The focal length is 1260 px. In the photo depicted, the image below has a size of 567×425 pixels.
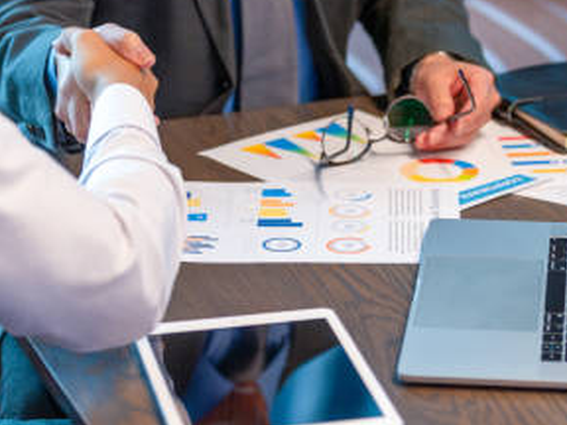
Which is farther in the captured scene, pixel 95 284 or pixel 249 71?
pixel 249 71

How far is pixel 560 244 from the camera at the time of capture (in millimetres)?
1312

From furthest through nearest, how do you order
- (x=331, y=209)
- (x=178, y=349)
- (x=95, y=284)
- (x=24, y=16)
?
(x=24, y=16) > (x=331, y=209) > (x=178, y=349) > (x=95, y=284)

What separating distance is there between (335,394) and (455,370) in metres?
0.11

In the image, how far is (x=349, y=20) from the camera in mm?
2086

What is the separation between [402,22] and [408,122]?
32 cm

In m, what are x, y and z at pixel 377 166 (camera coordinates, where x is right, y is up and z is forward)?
(0.12, 0.06, 1.56)

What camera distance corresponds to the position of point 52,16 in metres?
1.76

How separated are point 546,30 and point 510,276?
223 cm

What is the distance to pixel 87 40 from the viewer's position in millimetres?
1448

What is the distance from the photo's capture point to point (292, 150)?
63.4 inches

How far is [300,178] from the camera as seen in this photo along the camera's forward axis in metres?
1.53

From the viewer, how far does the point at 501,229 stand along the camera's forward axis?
53.4 inches

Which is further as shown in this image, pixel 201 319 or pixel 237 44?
pixel 237 44

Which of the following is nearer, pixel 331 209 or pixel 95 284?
pixel 95 284

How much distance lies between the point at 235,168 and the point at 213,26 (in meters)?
0.40

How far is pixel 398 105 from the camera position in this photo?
1.64m

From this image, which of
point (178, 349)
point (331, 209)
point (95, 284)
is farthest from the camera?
point (331, 209)

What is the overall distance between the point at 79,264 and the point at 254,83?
1.06 metres

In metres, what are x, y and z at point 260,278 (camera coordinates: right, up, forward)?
(-0.02, -0.07, 1.31)

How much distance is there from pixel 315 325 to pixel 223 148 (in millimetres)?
477

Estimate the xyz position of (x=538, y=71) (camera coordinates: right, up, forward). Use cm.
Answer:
(36, 20, 177)

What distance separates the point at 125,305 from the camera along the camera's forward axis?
1.02 metres
